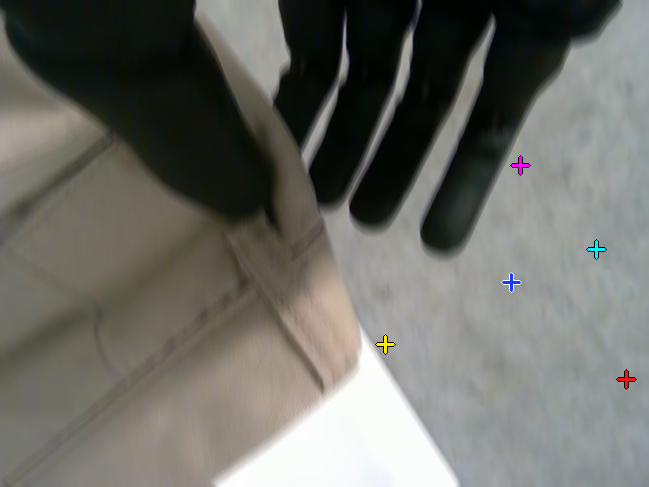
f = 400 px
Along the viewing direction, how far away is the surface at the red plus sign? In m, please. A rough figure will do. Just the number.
0.54
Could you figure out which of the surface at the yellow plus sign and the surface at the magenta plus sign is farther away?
surface at the yellow plus sign
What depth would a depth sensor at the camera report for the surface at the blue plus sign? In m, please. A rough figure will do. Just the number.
0.60
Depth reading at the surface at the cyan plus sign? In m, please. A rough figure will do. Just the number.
0.55
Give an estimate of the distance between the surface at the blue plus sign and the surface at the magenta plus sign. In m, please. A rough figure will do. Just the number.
0.17
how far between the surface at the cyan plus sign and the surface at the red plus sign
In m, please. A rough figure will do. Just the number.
0.18
